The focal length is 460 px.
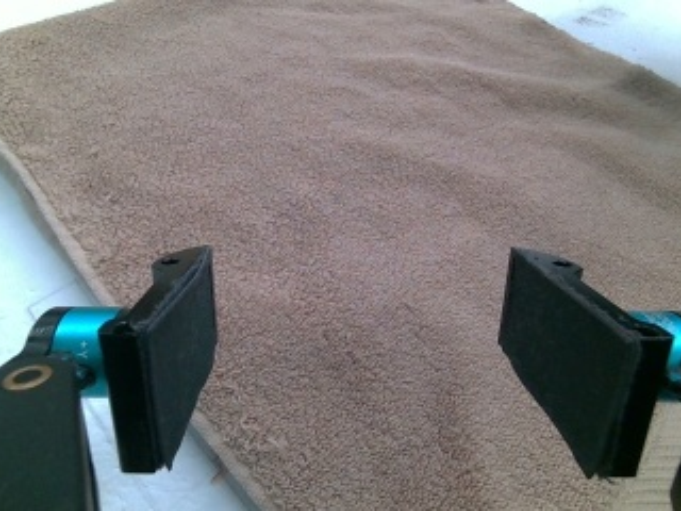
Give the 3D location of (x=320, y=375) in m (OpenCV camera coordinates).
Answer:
(-0.008, 0.044, 0.168)

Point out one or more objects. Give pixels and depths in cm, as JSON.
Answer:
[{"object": "towel", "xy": [375, 160], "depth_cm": 23.7}]

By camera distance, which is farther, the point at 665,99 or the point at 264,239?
the point at 665,99

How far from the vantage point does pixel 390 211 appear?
0.221 m

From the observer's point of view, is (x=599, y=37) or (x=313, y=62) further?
(x=599, y=37)

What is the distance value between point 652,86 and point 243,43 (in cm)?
26.3

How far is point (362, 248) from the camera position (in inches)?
8.13

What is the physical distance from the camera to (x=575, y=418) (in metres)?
0.081

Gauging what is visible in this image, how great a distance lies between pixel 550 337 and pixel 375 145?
17.0cm

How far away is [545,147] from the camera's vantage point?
261 mm

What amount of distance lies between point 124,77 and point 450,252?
0.639 feet

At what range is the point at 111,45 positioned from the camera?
0.258 m

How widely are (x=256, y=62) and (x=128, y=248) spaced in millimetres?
139

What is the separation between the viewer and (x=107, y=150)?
21.0cm

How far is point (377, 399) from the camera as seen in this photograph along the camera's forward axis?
0.543 ft

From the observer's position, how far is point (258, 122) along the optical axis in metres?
0.238

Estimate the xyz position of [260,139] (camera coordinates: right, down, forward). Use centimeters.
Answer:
(-4.1, -5.9, 23.2)

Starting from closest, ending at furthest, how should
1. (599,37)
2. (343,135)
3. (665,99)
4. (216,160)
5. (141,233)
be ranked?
1. (141,233)
2. (216,160)
3. (343,135)
4. (665,99)
5. (599,37)
